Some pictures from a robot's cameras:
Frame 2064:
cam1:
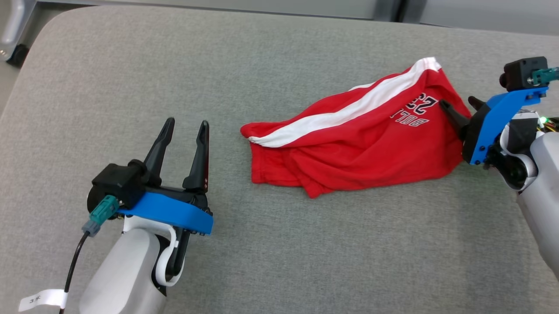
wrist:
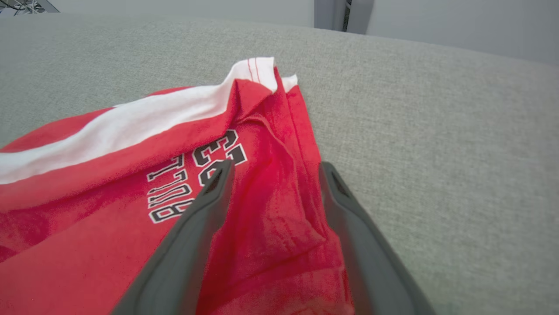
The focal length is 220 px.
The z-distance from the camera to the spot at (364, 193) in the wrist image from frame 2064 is 118 mm.
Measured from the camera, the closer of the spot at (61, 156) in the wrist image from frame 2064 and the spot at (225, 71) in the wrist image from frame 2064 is the spot at (61, 156) in the wrist image from frame 2064.
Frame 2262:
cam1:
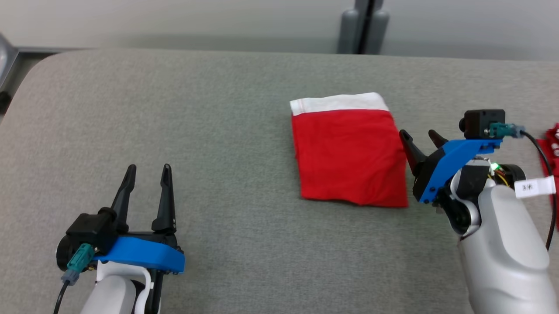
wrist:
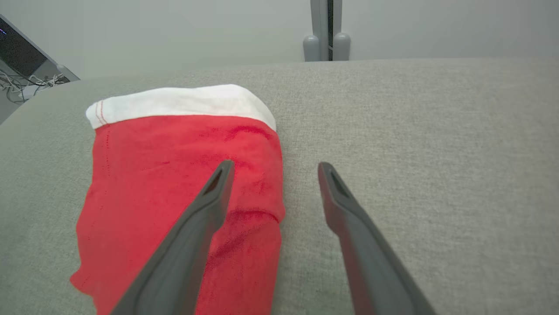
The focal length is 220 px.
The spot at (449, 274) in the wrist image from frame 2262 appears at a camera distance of 121 mm.
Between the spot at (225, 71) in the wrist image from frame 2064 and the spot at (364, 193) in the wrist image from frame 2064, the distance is 135 mm.
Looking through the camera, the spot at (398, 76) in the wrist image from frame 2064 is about 154 mm away.
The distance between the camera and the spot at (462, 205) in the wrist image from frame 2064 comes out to 111 mm.
